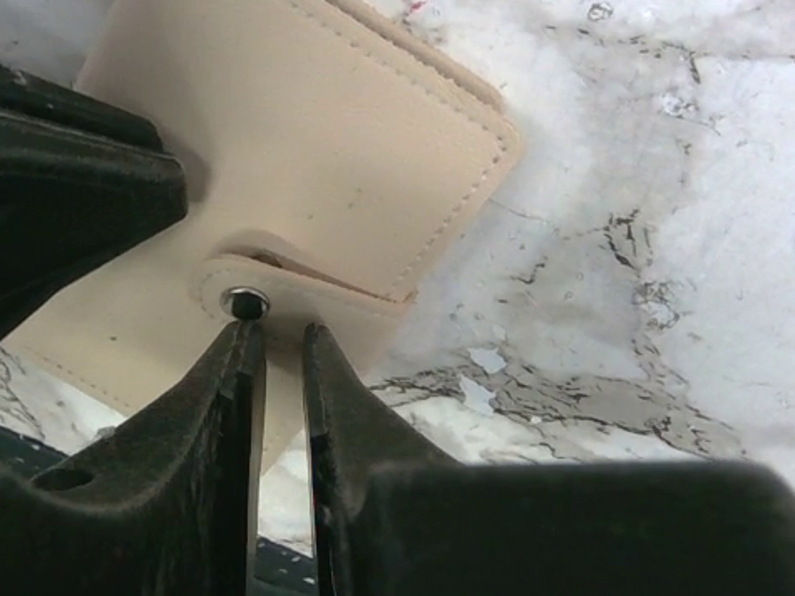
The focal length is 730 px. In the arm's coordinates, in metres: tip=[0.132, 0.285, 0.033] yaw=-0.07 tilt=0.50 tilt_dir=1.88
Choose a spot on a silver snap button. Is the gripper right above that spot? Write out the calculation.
Silver snap button: pixel (243, 298)
Spot straight below the gripper: (285, 332)
Offset right in the picture ≈ -0.009 m
Offset up in the picture ≈ 0.007 m
Picture right, in the arm's axes = (cos(yaw), sin(yaw)) = (cos(-0.07), sin(-0.07)) = (0.998, -0.070)
Picture up, in the arm's axes = (-sin(yaw), cos(yaw)) = (0.070, 0.998)
Move = offset right × picture right + offset up × picture up = -0.009 × (0.998, -0.070) + 0.007 × (0.070, 0.998) = (-0.008, 0.008) m
Goal = tip + move = (0.132, 0.285) + (-0.008, 0.008) = (0.124, 0.293) m
Distance to move = √((-0.008)² + 0.008²) = 0.011 m
Lined up (within 0.02 m)? 0.011 < 0.02, so yes
